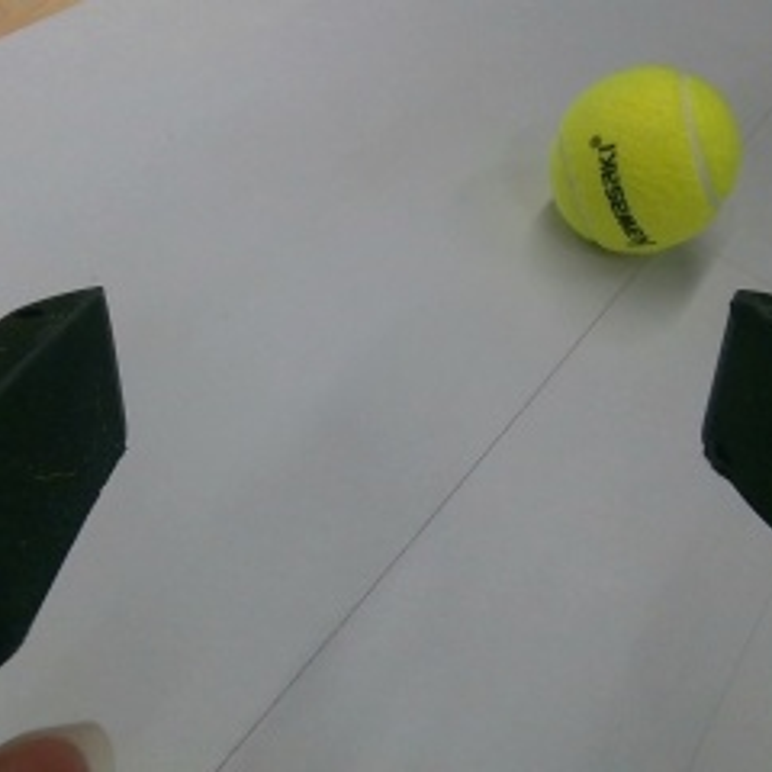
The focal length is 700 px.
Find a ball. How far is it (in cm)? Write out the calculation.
Position in the image: (648, 156)
Edge pixels: (551, 159), (741, 159)
Size in pixels = 741 - 551 = 190 px
Real size ~ 6.4 cm
Depth = focal length * real size / size in pixels = 700 * 6.4 / 190 = 23.6 cm
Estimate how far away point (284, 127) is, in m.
0.306
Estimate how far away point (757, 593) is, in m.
0.205
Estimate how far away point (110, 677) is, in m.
0.175
